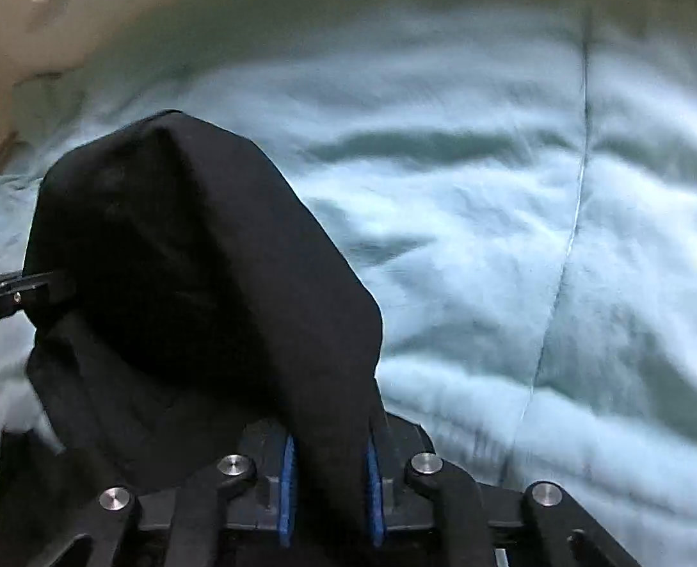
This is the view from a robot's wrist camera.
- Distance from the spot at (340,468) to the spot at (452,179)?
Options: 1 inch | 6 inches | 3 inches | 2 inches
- 6 inches
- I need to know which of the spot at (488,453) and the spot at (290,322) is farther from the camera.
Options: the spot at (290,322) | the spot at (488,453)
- the spot at (488,453)
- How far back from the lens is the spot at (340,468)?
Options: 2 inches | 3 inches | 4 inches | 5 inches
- 4 inches
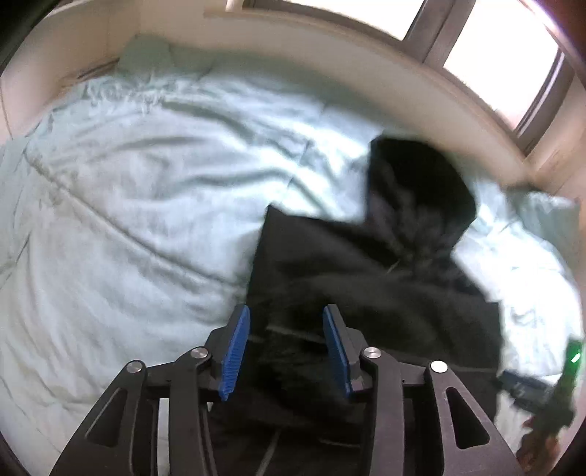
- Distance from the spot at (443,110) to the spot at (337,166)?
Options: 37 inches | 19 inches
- 19 inches
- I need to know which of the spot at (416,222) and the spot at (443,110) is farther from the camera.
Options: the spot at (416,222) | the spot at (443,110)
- the spot at (443,110)
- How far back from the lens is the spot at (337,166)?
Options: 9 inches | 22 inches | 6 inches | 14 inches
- 14 inches
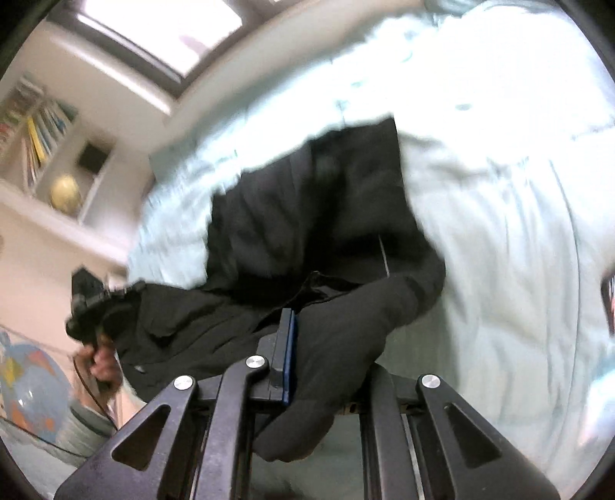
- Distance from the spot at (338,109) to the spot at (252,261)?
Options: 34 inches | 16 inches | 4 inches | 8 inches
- 16 inches
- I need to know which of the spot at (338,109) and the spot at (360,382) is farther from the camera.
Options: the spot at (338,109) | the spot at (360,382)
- the spot at (338,109)
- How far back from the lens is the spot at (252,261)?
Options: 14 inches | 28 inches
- 14 inches
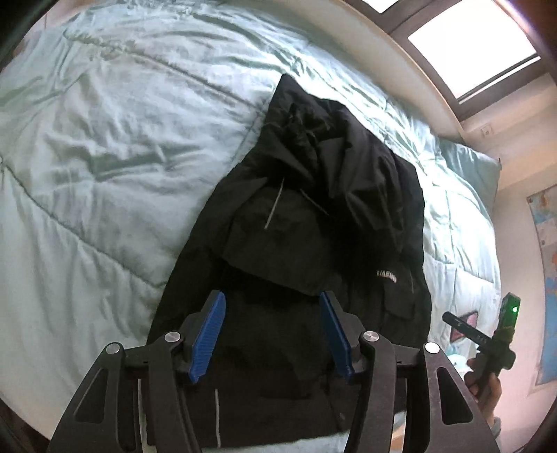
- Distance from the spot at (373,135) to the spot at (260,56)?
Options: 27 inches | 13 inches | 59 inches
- 13 inches
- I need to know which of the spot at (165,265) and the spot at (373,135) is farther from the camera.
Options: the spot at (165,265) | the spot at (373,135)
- the spot at (373,135)
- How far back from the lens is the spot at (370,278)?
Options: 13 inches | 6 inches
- 13 inches
